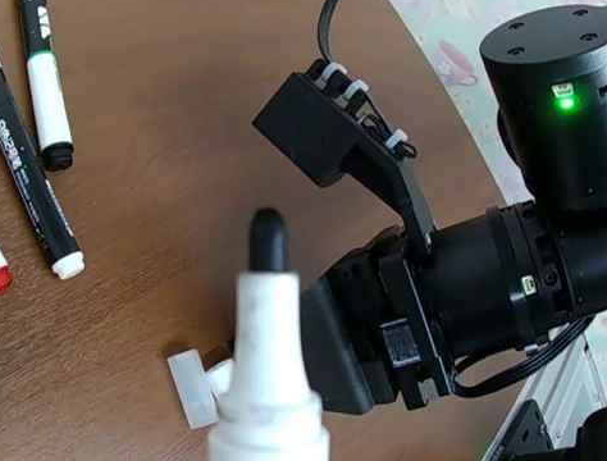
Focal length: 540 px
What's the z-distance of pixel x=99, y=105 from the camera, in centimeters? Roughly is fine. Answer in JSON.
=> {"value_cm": 27}
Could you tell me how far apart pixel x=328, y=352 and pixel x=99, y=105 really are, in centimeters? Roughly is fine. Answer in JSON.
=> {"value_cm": 18}
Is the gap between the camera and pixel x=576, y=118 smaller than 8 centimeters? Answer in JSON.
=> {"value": false}
